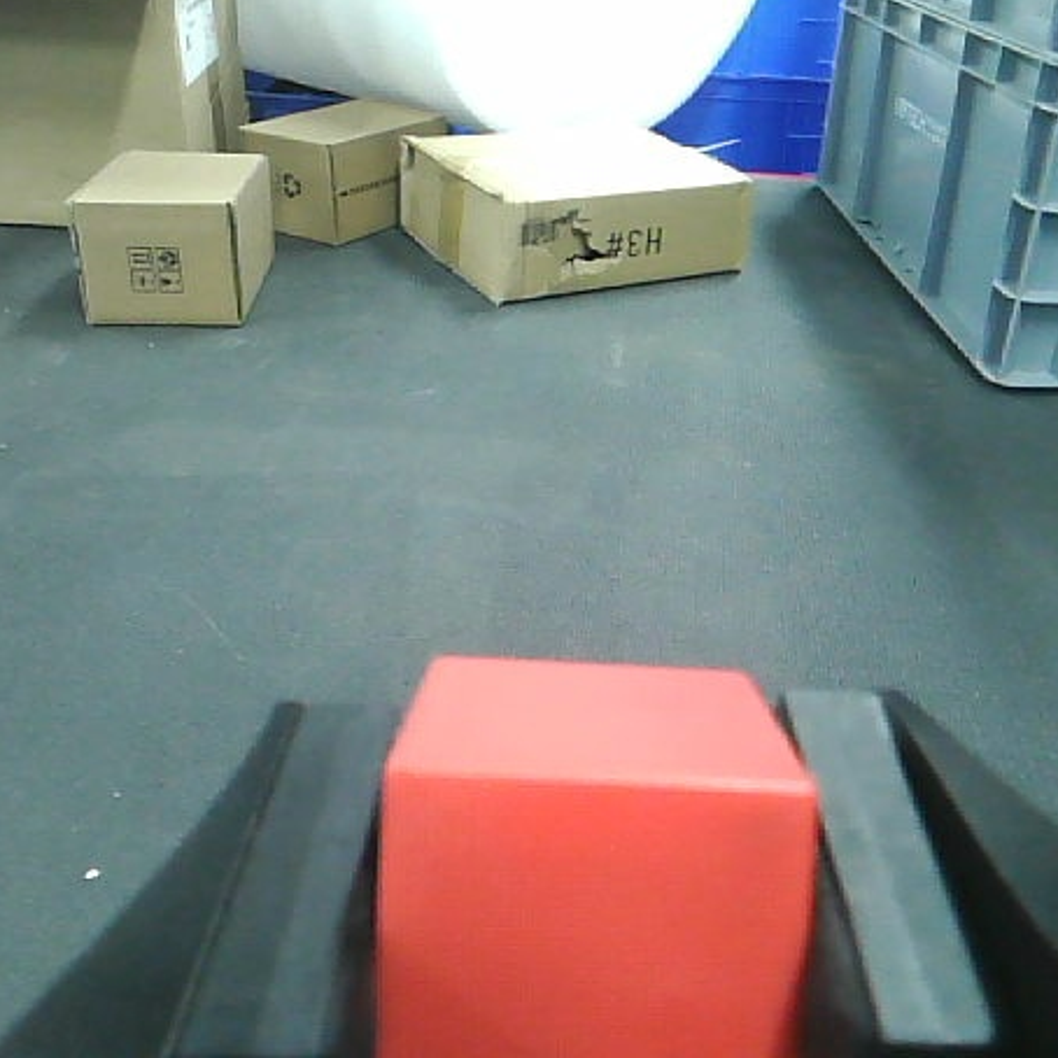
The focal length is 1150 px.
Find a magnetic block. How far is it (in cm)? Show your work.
Location: (597, 893)
Endpoints: (381, 857), (816, 857)
Size in pixels = 816 - 381 = 435 px
Real size ≈ 3.6 cm
Depth = focal length * real size / size in pixels = 1150 * 3.6 / 435 = 9.5 cm
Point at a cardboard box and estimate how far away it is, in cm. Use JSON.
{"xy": [171, 229], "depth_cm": 84.2}
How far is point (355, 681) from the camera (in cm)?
52.6
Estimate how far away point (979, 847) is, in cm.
8.7
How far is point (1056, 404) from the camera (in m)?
0.811
